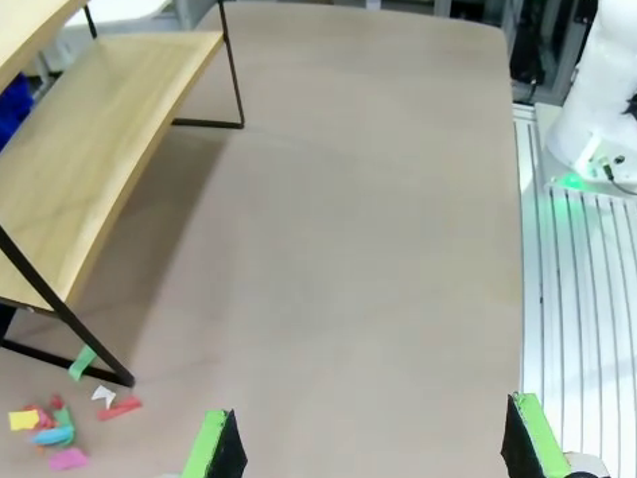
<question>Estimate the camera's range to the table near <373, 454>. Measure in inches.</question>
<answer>16.8 inches</answer>
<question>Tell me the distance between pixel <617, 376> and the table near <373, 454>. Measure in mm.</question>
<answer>413 millimetres</answer>
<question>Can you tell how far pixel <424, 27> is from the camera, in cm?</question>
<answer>88.2 centimetres</answer>
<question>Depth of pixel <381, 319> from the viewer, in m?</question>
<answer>0.512 metres</answer>
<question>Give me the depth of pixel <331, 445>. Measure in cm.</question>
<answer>43.5 centimetres</answer>
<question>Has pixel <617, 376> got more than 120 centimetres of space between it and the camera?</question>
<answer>no</answer>
